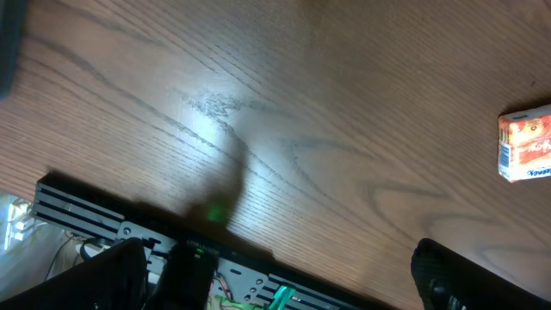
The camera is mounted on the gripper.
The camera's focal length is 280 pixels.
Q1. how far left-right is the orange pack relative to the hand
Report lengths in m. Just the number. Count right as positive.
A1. 0.248

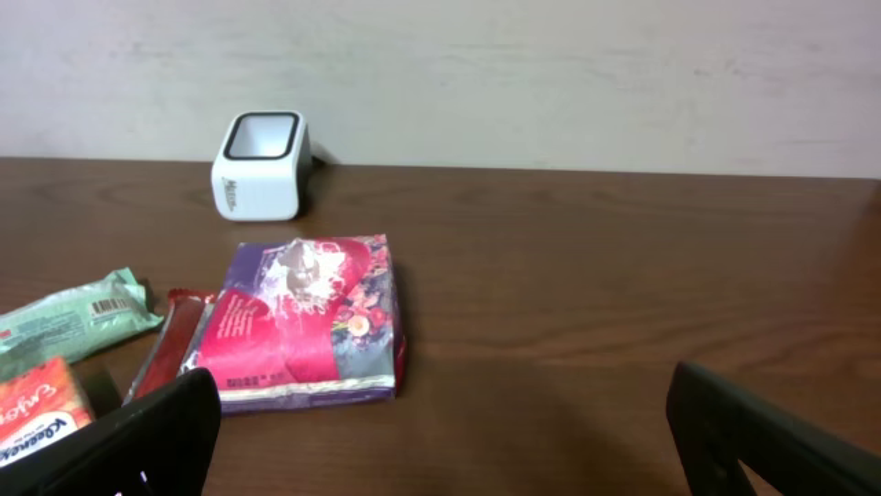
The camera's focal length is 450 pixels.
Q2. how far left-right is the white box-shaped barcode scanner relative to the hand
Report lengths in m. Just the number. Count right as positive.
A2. -0.178

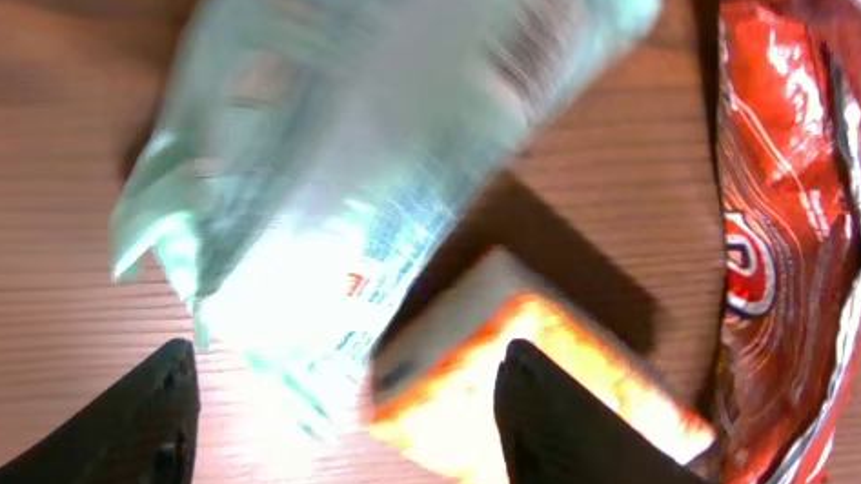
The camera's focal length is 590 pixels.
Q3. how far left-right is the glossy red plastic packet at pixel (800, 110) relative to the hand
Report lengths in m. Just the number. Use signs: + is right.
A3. 0.098

